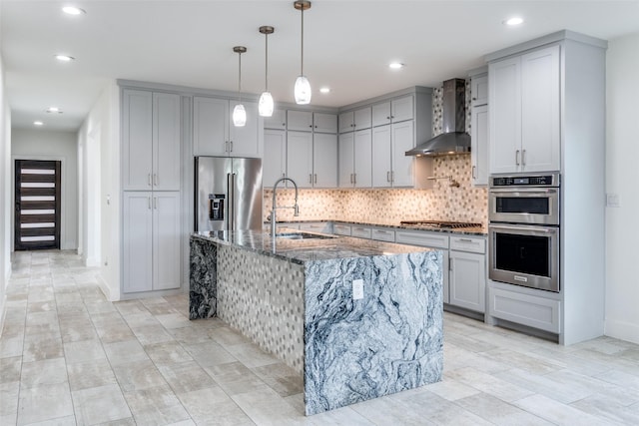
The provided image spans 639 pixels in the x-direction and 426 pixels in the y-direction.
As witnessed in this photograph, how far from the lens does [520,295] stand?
169 inches

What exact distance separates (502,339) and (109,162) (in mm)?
4627

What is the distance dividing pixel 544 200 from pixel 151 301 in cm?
421

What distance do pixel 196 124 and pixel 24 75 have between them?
74.3 inches

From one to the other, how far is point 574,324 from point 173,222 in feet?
14.2

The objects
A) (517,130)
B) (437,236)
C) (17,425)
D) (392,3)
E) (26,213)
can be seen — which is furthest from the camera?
(26,213)

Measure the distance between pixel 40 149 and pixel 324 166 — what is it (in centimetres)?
659

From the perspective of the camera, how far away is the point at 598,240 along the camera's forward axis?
13.8ft

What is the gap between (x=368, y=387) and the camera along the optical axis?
2947 mm

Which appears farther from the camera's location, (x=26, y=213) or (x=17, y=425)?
(x=26, y=213)

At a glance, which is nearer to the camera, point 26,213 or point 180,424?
point 180,424

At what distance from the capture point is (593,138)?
4129mm

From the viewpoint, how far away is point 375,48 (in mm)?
4395

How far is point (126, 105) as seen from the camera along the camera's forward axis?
221 inches

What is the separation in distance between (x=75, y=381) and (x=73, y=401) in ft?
1.12

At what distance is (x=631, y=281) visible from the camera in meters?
4.09

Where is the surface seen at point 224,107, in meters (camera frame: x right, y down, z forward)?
(-1.20, -1.33, 6.19)

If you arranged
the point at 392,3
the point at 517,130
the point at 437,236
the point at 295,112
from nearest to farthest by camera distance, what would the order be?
the point at 392,3 < the point at 517,130 < the point at 437,236 < the point at 295,112

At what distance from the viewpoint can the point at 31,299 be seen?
18.7 feet

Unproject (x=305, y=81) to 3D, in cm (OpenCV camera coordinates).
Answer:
(-9, -86, 321)

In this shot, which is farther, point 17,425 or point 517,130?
point 517,130

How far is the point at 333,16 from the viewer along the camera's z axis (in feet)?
11.9

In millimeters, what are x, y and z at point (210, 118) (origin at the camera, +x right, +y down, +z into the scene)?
(-1349, -1171, 6098)
